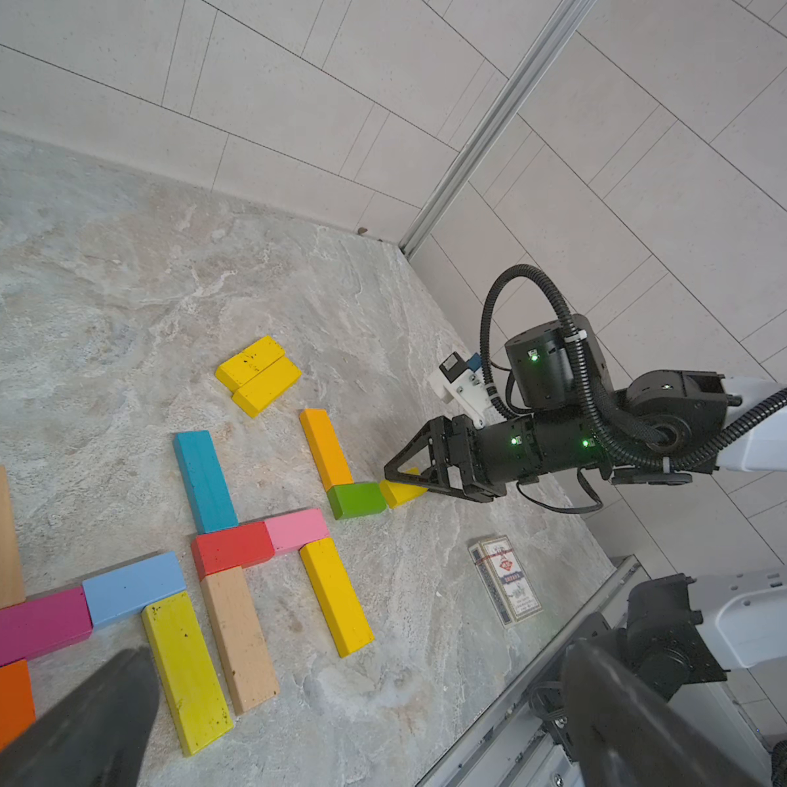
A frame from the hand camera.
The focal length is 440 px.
fingertips to the long yellow block located at column 321, row 435 under 17 centimeters? No
Please find the distance between the separate yellow block located at column 263, row 389 and the gripper's fingertips. In centimetres, please. 38.7 centimeters
